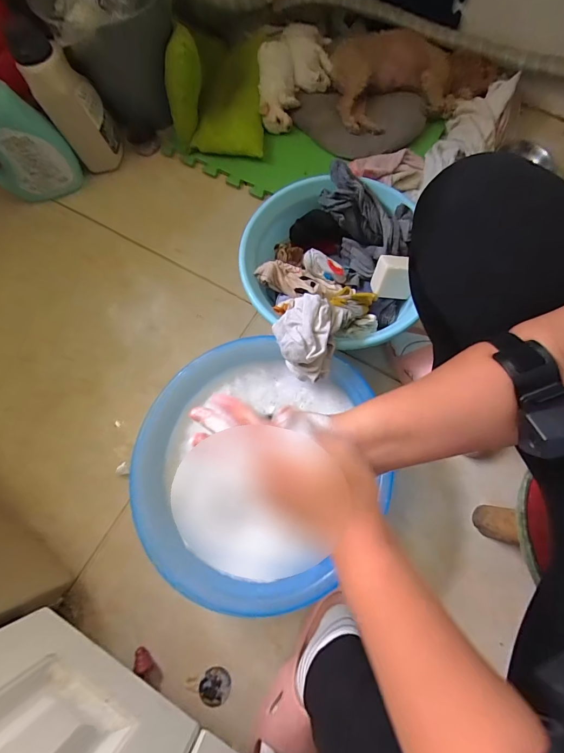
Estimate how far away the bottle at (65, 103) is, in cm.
75.1
